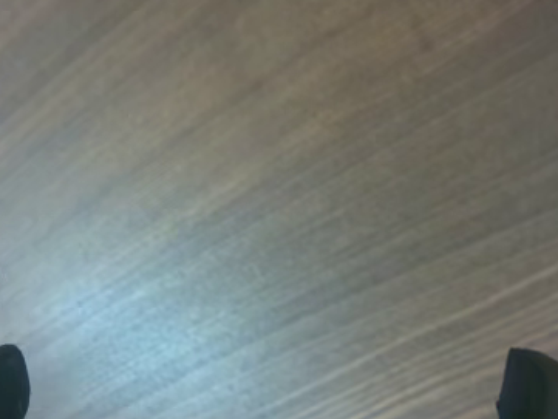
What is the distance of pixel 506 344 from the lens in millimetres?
258

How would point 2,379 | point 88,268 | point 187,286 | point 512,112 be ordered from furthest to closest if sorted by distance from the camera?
point 88,268 > point 187,286 > point 512,112 > point 2,379

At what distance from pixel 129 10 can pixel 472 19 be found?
22.4cm

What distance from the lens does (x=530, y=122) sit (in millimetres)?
255

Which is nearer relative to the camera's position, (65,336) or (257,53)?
(257,53)

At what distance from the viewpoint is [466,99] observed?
26.6 centimetres

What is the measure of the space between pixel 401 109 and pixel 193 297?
0.557 feet

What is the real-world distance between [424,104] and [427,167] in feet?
0.114

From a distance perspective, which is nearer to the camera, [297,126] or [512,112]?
[512,112]

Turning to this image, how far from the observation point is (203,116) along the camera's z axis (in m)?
0.319

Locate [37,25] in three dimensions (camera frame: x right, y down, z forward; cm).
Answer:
(-18.2, -13.9, 36.9)

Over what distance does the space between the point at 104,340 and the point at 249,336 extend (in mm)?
107

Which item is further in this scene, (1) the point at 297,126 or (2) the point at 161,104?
(2) the point at 161,104

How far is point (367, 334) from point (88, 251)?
0.645 ft

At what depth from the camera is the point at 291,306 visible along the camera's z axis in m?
0.297

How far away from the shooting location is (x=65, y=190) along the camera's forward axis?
35.6 cm

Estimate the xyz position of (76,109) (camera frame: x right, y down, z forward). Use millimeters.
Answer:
(-145, -72, 354)

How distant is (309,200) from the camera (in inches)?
11.57

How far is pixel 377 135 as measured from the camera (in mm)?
281

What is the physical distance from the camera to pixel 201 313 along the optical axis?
316 mm

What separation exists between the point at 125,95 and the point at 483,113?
0.748ft

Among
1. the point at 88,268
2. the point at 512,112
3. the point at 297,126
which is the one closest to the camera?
the point at 512,112

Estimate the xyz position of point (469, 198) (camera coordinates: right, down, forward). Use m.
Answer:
(0.100, -0.006, 0.265)
